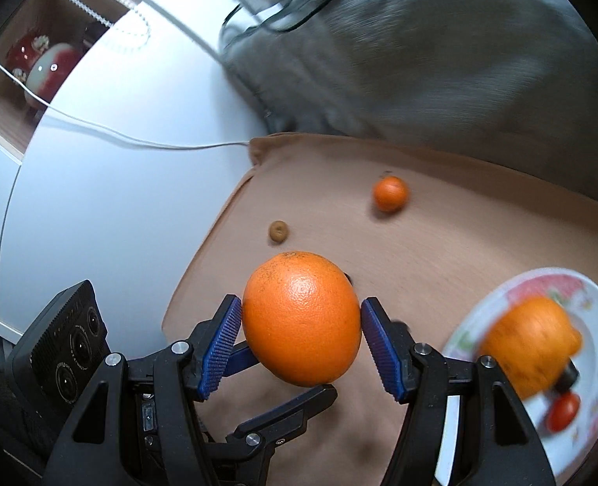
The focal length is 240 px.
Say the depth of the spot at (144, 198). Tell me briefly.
From where the picture was taken, the spot at (144, 198) is about 31.5 centimetres away.
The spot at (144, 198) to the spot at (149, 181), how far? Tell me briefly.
The distance separating the spot at (144, 198) and the spot at (149, 181) is roughly 2.8 centimetres.
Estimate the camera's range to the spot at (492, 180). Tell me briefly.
The spot at (492, 180) has a depth from the camera of 17.1 centimetres.
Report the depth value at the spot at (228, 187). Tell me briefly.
The spot at (228, 187) sits 40.5 centimetres from the camera.
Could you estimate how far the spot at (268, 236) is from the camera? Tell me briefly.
In this image, the depth of the spot at (268, 236) is roughly 33.1 centimetres.
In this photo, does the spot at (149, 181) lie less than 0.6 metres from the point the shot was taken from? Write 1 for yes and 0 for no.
1
